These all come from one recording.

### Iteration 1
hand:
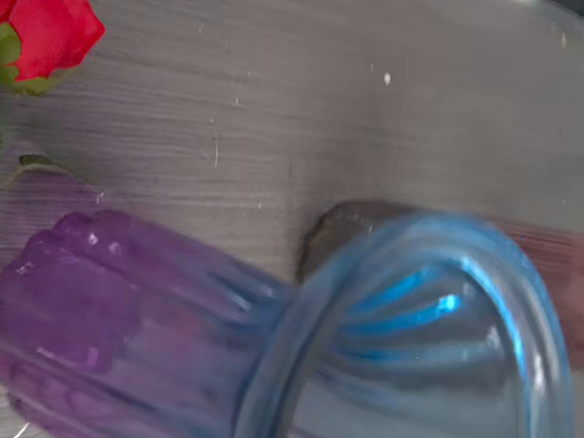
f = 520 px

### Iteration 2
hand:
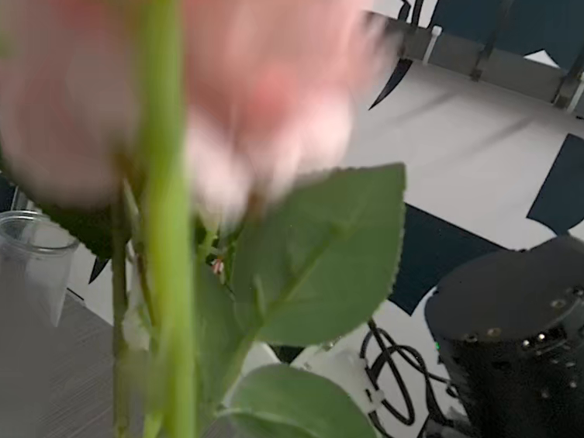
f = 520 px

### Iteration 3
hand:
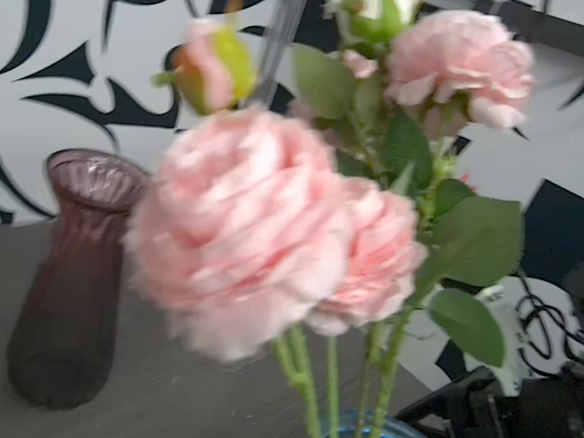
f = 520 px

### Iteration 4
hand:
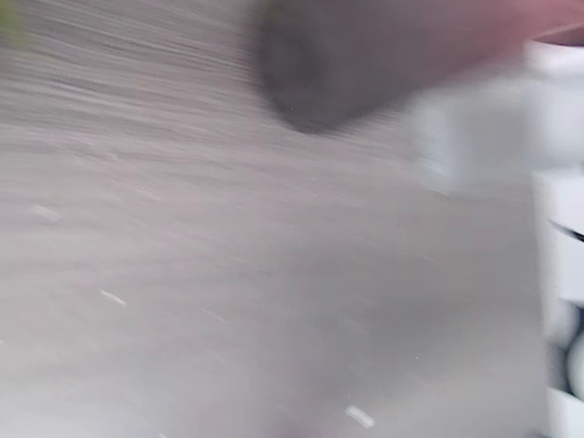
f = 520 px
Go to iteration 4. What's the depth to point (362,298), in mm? 415 mm or so.
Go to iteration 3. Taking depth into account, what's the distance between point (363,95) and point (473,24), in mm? 61 mm or so.
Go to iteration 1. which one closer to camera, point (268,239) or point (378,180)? Point (268,239), by the look of it.
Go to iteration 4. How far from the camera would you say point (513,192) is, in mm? Maybe 637 mm.
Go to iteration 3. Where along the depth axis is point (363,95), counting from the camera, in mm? Somewhere near 293 mm.
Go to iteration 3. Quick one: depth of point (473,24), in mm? Depth: 267 mm.
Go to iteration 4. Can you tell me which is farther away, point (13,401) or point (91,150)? Point (91,150) sits farther back.
